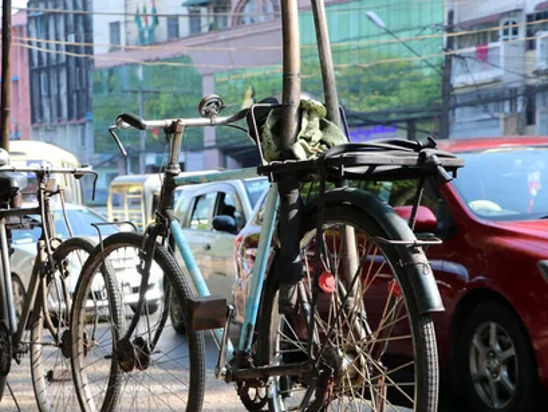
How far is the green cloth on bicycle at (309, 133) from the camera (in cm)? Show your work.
Edge pixels: (263, 158), (339, 127)
Physical span ≈ 27.9 cm
Span in the image = √((339 − 263)² + (158 − 127)²) = 82 px
Focal length ≈ 1180 px
Distance from the camera = focal length × physical span ÷ span in the image = 1180 × 27.9 ÷ 82 = 401.5 cm
